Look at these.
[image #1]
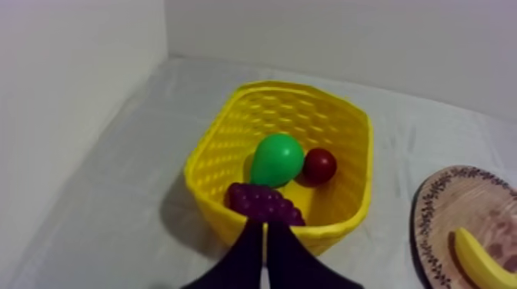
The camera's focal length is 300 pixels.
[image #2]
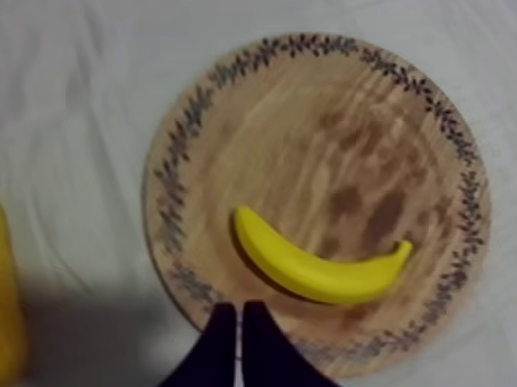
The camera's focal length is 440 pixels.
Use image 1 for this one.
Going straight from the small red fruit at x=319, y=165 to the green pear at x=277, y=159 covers 61 mm.
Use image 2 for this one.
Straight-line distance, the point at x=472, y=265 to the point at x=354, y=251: 114 mm.
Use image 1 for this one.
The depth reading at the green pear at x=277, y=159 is 398 mm.
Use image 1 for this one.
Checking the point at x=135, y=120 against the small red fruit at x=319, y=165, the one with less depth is the small red fruit at x=319, y=165.
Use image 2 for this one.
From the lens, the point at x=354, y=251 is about 373 mm away.
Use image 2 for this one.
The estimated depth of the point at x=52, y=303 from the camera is 357 mm.
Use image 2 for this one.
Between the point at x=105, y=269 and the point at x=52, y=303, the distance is 62 mm.
